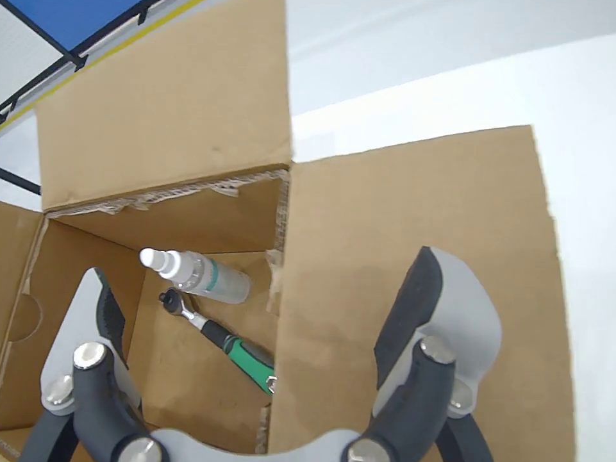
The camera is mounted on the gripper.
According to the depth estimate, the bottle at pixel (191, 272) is 277 mm from the camera.
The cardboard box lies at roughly 234 mm from the camera.
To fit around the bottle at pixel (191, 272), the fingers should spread 37 mm.
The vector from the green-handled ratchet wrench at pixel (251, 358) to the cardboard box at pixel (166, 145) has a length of 212 mm.
